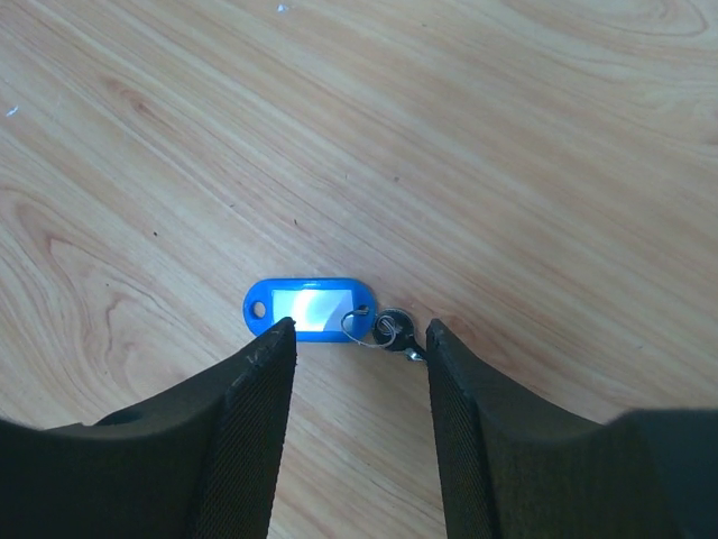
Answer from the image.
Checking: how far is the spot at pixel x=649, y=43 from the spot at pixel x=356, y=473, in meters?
The distance is about 0.17 m.
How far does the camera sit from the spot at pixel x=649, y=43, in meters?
Approximately 0.14 m.
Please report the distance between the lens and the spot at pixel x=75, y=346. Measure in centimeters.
Depth: 20 cm.
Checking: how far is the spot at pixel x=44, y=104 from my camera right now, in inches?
The camera is 8 in from the spot at pixel x=44, y=104.
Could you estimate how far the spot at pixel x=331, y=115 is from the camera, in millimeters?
Estimated at 168 mm.
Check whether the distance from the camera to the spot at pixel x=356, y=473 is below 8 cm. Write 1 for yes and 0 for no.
0
